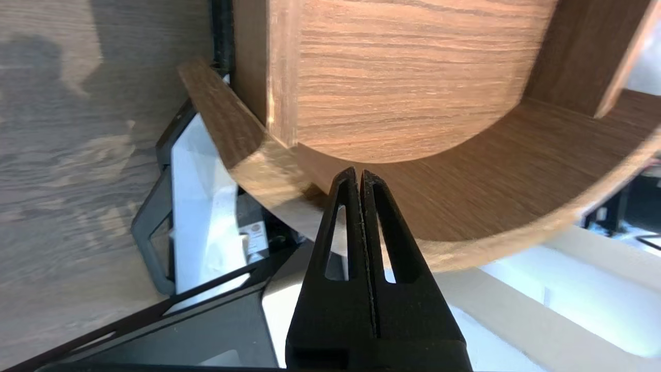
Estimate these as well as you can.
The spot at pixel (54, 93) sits 0.540 m from the camera.
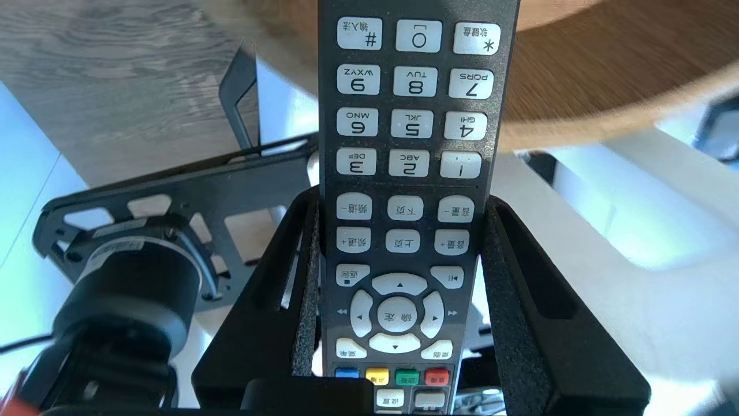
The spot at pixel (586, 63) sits 0.234 m from the camera.
